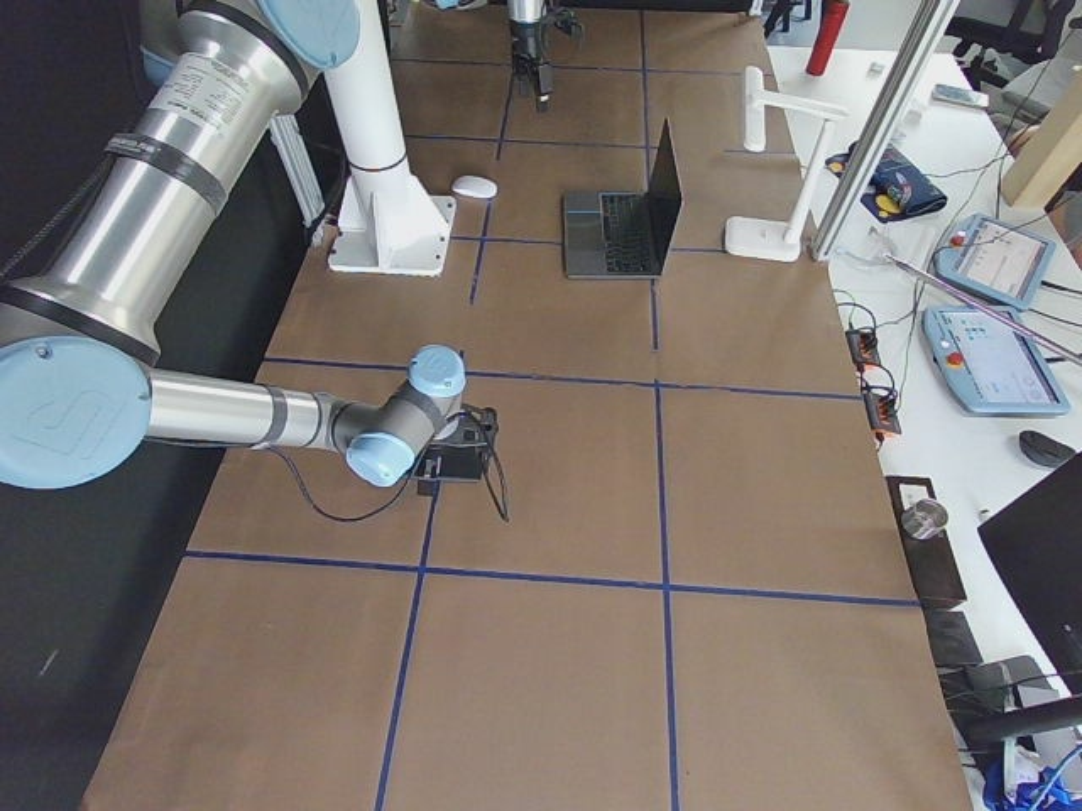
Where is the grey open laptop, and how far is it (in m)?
(617, 235), 1.474 m
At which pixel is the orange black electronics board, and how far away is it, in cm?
(879, 406), 129.0 cm
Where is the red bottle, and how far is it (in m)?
(830, 24), 2.005 m
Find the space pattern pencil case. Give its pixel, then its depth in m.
(896, 186), 1.727 m
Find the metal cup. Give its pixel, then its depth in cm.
(923, 519), 108.1 cm
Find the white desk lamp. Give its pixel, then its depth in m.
(753, 237), 1.454 m
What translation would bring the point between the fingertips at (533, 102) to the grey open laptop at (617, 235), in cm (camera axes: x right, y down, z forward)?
19.8, 26.7, 10.3
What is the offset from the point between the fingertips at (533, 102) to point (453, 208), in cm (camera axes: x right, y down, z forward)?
-19.6, 18.6, 15.9
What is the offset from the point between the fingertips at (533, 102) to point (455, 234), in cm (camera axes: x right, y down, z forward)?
-18.6, 26.0, 11.4
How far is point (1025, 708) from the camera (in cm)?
97.7
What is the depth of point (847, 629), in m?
0.967
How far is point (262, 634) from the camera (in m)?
0.964
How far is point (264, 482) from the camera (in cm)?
111.5
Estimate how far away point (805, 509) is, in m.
1.085
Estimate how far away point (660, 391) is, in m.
1.231
